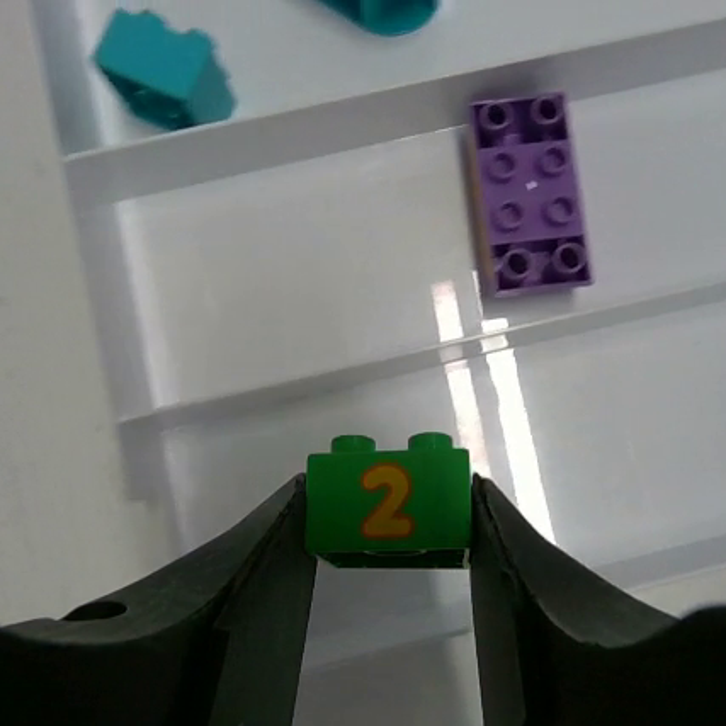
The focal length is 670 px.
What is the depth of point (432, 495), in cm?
12.4
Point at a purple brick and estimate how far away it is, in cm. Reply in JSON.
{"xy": [529, 192], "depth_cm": 20.7}
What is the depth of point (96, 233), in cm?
21.8
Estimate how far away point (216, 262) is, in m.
0.224
